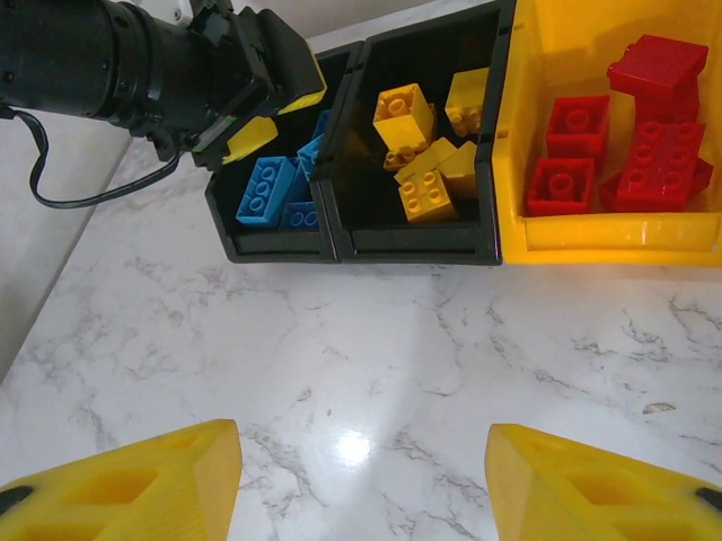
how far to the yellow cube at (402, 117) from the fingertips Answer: 27.8 centimeters.
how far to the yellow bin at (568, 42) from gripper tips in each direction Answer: Right: 14.0 centimeters / up: 9.1 centimeters / forward: 27.6 centimeters.
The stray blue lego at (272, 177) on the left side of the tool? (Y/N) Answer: Y.
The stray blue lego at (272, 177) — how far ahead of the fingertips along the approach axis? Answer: 32.4 centimeters.
